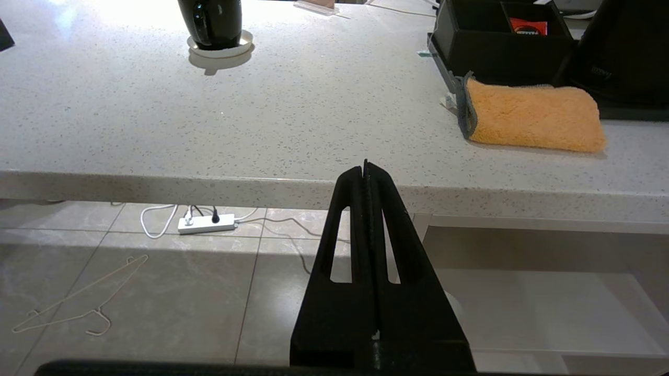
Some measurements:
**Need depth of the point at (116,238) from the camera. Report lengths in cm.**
133.5 centimeters

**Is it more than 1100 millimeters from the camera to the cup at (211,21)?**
no

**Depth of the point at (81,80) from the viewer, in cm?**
44.6 centimeters

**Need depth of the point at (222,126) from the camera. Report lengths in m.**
0.376 meters

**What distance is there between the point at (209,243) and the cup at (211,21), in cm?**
101.3 centimeters

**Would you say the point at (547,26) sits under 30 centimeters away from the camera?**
no

